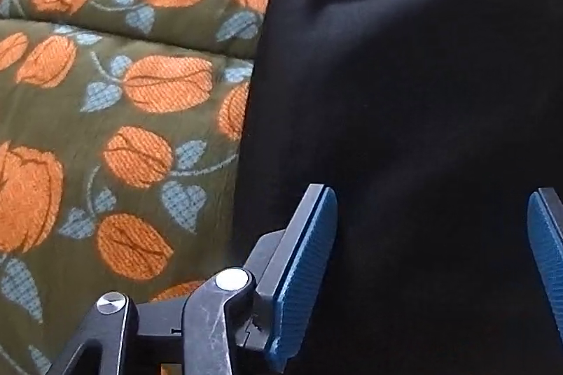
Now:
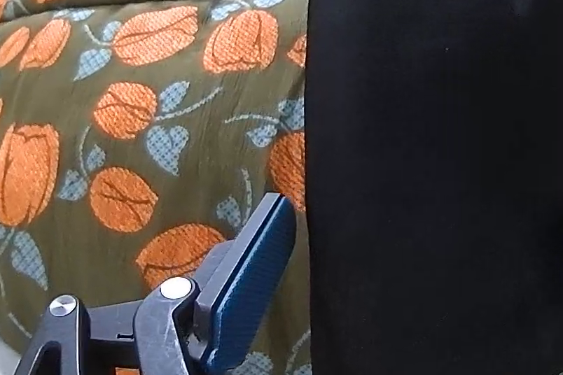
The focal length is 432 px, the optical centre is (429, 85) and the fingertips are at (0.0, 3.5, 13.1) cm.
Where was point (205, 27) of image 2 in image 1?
[219, 86]
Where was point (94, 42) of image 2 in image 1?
[102, 74]
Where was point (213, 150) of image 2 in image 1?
[229, 213]
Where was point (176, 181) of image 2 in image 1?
[194, 239]
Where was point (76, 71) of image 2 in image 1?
[83, 101]
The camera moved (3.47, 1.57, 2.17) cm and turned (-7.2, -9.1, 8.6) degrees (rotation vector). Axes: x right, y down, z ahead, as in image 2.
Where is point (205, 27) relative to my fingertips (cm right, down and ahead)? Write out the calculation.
In image 1: (219, 86)
Lens distortion: too large to triangulate
Estimated depth ≈ 17.9 cm
Right of the camera ≈ -10.4 cm
Down from the camera ≈ -2.7 cm
From the fingertips = (right, down, depth) - fingertips = (-10.4, -2.7, 17.9) - (0.0, 3.5, 13.1) = (-10.4, -6.2, 4.8) cm
If I closed now, would that point be between the fingertips? no
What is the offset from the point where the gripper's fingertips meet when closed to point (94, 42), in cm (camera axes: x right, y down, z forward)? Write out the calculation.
In image 1: (102, 74)
Lens distortion: too large to triangulate
Estimated depth ≈ 16.4 cm
Right of the camera ≈ -16.5 cm
Down from the camera ≈ -2.1 cm
From the fingertips = (right, down, depth) - fingertips = (-16.5, -2.1, 16.4) - (0.0, 3.5, 13.1) = (-16.5, -5.6, 3.3) cm
If I closed now, would that point be between the fingertips? no
